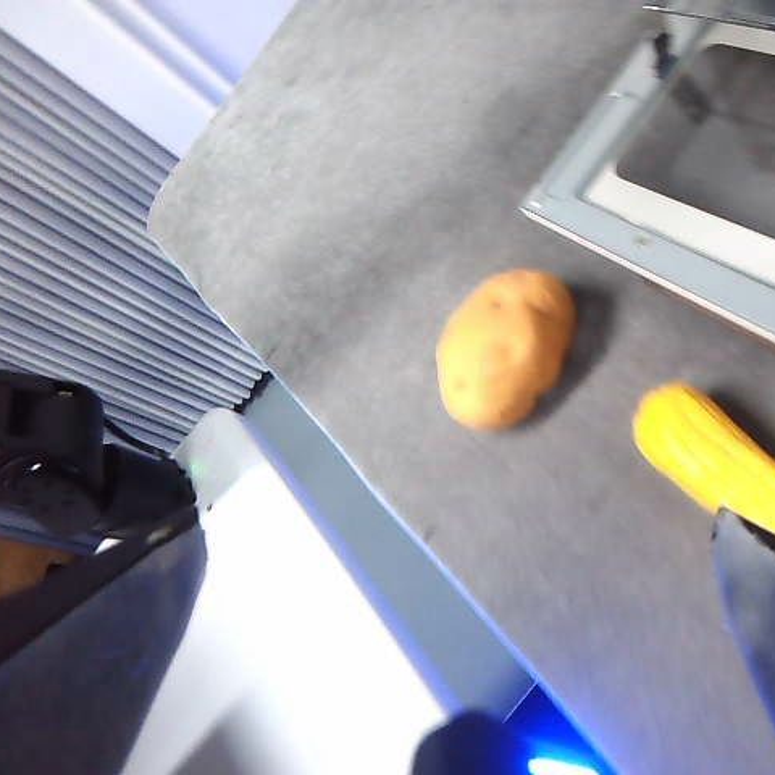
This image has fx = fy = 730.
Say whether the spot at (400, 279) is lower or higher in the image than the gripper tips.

The spot at (400, 279) is higher in the image.

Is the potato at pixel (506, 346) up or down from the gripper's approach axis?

To aim directly at the potato at pixel (506, 346), the end effector must shift, in its own frame, down.

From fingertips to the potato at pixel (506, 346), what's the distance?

The potato at pixel (506, 346) lies roughly 9.5 inches from the fingertips.

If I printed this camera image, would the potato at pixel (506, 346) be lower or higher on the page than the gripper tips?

In the camera image, the potato at pixel (506, 346) appears higher than the gripper tips.

